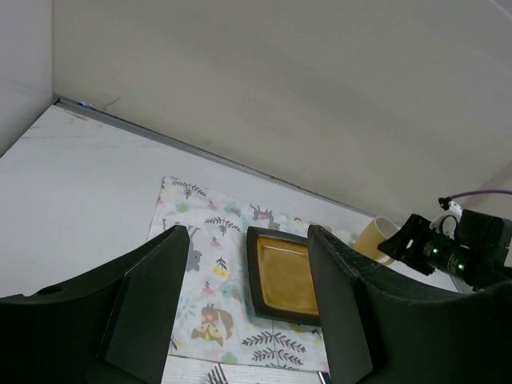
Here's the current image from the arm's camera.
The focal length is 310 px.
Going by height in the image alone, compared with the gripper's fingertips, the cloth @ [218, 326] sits lower.
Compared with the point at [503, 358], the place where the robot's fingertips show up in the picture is higher.
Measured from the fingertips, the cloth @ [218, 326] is 38 cm away.
